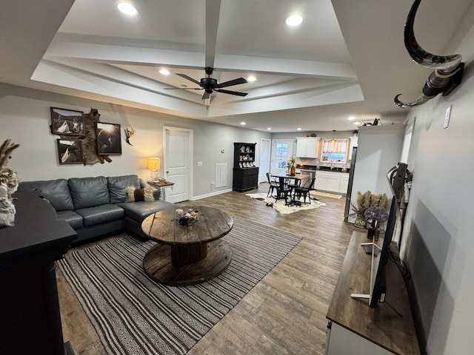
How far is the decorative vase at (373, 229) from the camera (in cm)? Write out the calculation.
Endpoints: (372, 219), (371, 240)
True size ~ 26.4 cm
Apparent size = sqrt((372 - 371)**2 + (240 - 219)**2) = 21 px
Focal length ~ 190 px
Distance from the camera = focal length * true size / apparent size = 190 * 26.4 / 21 = 238.9 cm
